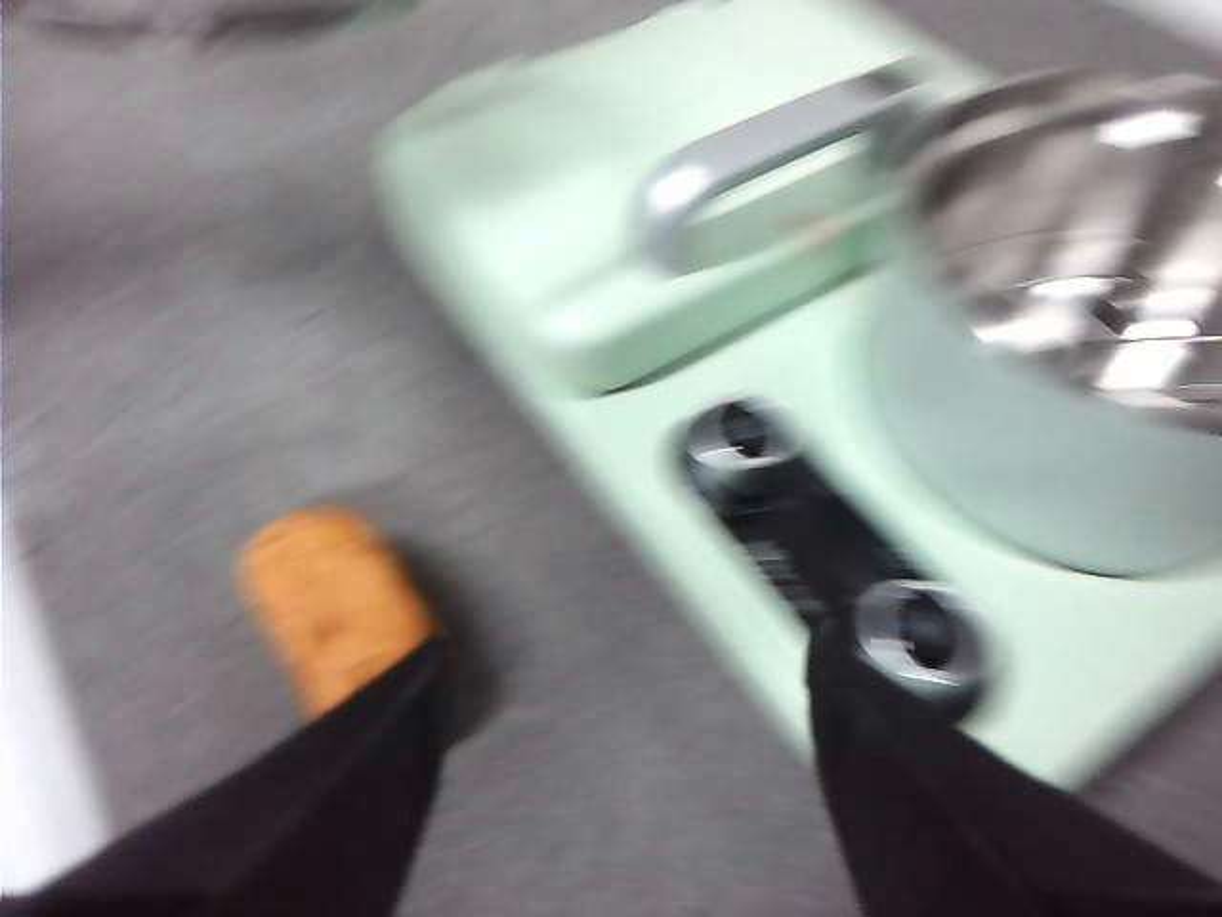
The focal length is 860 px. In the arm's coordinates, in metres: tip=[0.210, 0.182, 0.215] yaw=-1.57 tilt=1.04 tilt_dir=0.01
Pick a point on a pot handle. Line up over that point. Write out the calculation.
Pot handle: pixel (745, 151)
Where the gripper would land: below the image
Gap right in the image ≈ 0.038 m
Gap up in the image ≈ 0.218 m
Image right, in the arm's axes = (cos(yaw), sin(yaw)) = (cos(-1.57), sin(-1.57)) = (0.001, -1.000)
Image up, in the arm's axes = (-sin(yaw), cos(yaw)) = (1.000, 0.001)
Move = gap right * image right + gap up * image up = 0.038 * (0.001, -1.000) + 0.218 * (1.000, 0.001) = (0.218, -0.038) m
New position = tip + move = (0.210, 0.182) + (0.218, -0.038) = (0.428, 0.144) m
Distance to move = sqrt(0.218^2 + (-0.038)^2) = 0.221 m
Lined up before the move (within 0.02 m)? 0.221 >= 0.02, so no
